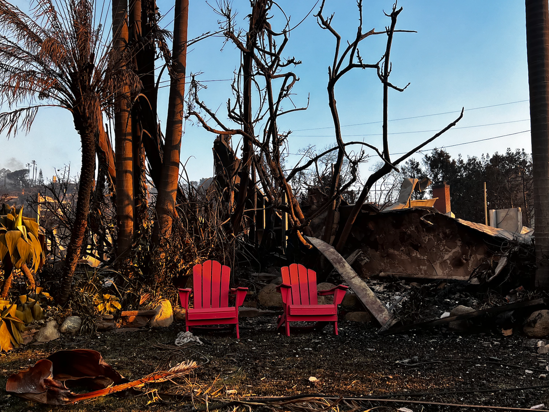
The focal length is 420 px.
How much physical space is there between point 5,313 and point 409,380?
344 cm

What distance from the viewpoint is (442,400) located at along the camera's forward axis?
257 cm

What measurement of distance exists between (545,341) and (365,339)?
157cm

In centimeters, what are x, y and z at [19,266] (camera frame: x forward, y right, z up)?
(381, -239, -56)

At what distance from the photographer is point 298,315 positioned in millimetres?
4440

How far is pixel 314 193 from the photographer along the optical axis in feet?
27.5

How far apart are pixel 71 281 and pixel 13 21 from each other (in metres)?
2.62

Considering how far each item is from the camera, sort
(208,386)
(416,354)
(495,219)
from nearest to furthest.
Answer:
(208,386)
(416,354)
(495,219)

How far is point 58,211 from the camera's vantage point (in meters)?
6.29

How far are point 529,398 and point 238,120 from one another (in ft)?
16.9

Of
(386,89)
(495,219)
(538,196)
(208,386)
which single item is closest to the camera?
(208,386)

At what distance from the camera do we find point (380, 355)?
3.73 meters

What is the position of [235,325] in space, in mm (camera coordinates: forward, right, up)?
(4501, -418, -1280)

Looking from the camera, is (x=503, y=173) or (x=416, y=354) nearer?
(x=416, y=354)

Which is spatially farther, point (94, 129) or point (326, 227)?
point (326, 227)

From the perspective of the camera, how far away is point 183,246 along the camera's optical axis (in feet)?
17.9

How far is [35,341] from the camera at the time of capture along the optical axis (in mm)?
3956

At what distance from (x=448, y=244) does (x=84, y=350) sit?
6443mm

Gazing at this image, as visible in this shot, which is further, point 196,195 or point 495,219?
point 495,219

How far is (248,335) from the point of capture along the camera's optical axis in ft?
15.0

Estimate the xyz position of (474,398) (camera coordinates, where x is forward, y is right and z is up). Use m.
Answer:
(2.63, 1.19, -1.15)

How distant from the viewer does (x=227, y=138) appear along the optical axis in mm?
7851

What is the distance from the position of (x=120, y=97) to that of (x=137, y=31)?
1856mm
